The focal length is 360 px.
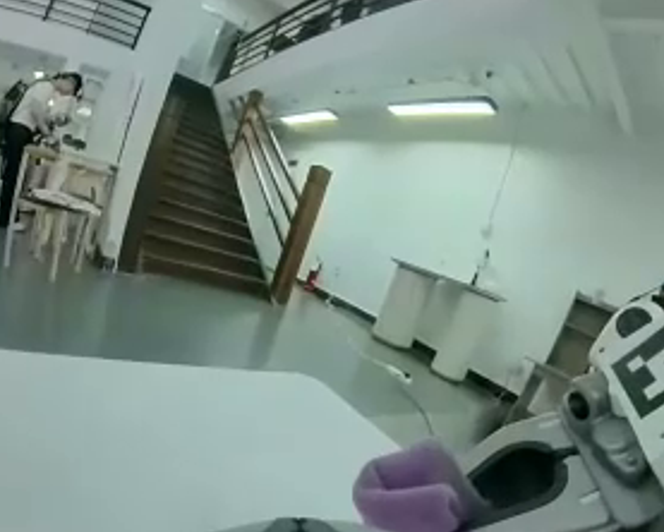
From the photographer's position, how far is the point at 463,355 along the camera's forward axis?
269.1 cm

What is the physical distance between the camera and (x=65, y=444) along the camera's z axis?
24.0 cm

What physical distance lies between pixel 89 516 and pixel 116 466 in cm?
6.3

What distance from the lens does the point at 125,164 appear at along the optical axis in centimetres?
243.2

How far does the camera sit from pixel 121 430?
292 millimetres

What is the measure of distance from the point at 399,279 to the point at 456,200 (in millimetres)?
942

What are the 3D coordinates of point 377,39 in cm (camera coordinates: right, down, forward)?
(43.5, -207.2, 316.6)

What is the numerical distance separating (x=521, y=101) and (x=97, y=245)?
12.484 ft

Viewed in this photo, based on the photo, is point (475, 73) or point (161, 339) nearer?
point (161, 339)

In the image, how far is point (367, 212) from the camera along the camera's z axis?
4066mm

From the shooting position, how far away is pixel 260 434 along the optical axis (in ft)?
1.251

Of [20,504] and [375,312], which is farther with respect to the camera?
[375,312]

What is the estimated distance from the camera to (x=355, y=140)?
14.542 feet

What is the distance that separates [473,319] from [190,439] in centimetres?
268.5

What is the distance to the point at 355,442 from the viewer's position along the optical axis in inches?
17.66

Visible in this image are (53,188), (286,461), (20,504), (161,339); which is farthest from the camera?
(53,188)

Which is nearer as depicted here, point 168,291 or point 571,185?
point 168,291

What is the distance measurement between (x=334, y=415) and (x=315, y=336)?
6.834 feet

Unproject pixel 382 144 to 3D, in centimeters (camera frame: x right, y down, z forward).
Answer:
(57.7, -138.7, 416.7)

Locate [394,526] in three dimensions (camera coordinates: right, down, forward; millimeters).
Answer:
(37, 137, 162)

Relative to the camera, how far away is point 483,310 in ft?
8.819

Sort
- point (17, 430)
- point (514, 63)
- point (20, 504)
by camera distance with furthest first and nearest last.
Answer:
point (514, 63) > point (17, 430) > point (20, 504)

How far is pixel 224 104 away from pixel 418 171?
292.8 centimetres
